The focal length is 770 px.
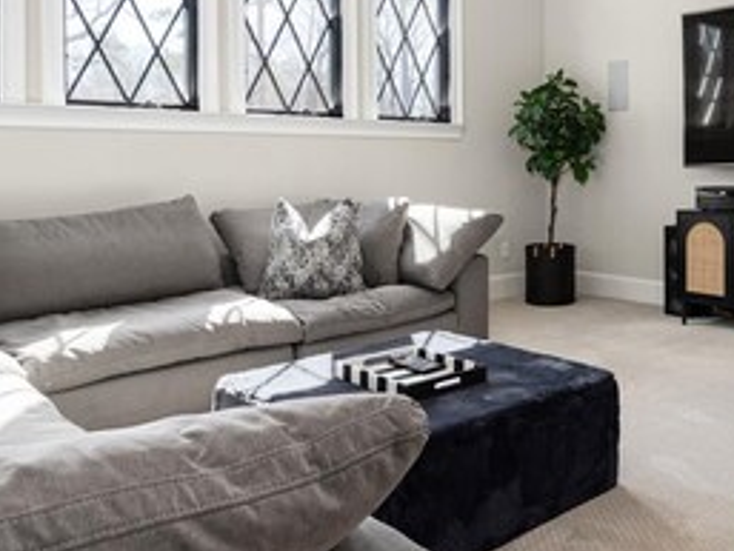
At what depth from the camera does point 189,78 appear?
4.24 m

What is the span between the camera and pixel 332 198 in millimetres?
4591

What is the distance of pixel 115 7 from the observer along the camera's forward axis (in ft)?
13.2

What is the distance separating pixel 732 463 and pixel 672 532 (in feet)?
1.73

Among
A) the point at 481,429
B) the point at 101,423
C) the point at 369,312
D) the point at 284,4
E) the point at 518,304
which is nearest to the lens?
the point at 481,429

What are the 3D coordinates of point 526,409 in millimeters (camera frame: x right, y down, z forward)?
(446, 358, 2099)

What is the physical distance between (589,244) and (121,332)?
3530mm

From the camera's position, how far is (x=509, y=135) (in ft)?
17.8

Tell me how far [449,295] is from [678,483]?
1.57 m

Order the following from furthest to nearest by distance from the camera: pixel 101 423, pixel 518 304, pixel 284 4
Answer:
pixel 518 304
pixel 284 4
pixel 101 423

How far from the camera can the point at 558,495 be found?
7.19 ft

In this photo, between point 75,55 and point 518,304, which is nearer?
point 75,55

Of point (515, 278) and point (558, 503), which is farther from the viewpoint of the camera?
point (515, 278)

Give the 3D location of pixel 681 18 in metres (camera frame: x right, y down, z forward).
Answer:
(2.04, -1.67, 4.53)

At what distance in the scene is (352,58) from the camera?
464cm

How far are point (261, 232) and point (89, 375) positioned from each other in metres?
1.24

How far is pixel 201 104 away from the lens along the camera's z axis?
13.8 feet

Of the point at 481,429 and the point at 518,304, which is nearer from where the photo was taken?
the point at 481,429

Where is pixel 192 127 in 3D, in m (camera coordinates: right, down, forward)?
(-0.85, -0.78, 4.17)

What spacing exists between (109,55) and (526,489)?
10.0ft

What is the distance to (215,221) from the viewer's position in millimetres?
3964

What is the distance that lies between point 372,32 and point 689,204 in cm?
234

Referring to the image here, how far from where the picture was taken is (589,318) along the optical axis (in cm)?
465
